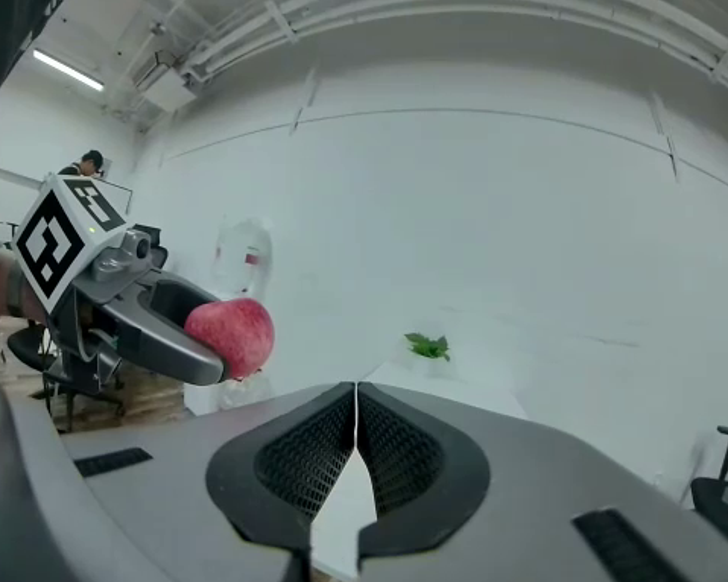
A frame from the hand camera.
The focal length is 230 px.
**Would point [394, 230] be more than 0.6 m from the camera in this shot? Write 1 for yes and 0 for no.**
1

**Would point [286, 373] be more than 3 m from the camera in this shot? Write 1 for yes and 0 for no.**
0

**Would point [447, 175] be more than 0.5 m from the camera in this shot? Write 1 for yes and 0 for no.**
1

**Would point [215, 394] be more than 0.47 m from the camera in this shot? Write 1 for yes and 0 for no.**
1

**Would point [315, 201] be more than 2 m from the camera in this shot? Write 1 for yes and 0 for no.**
0

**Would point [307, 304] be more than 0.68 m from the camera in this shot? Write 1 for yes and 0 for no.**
1

